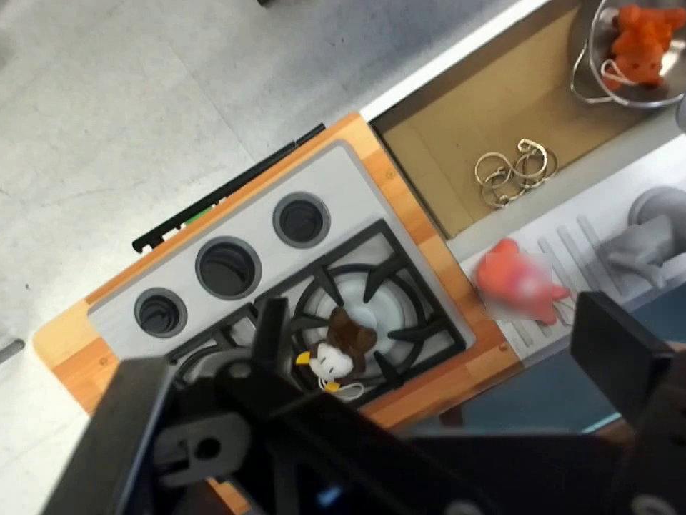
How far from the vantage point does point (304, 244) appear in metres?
0.44

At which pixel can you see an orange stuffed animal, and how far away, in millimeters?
[640,43], 442 millimeters

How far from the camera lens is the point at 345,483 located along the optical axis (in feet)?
0.26

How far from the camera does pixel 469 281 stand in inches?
18.16

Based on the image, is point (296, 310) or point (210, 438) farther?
point (296, 310)

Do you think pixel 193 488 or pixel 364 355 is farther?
pixel 193 488

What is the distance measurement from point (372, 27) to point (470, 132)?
523 millimetres

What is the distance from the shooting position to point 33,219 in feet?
3.57

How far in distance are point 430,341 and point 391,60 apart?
0.66 metres

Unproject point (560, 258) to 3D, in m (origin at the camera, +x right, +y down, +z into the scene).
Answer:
(0.185, 0.001, 0.444)

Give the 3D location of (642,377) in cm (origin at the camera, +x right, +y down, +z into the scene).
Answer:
(7.3, 2.9, 12.6)

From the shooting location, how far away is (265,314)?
140 mm

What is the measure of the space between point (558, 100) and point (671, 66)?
3.63 inches

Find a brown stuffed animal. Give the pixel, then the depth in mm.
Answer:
[348, 337], 434 mm

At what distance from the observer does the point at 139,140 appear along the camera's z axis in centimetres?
102.7

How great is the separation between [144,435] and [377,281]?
1.153 ft

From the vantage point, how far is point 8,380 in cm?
120.0

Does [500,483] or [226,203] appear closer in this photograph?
[500,483]

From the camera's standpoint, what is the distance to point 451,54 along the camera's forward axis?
0.42m
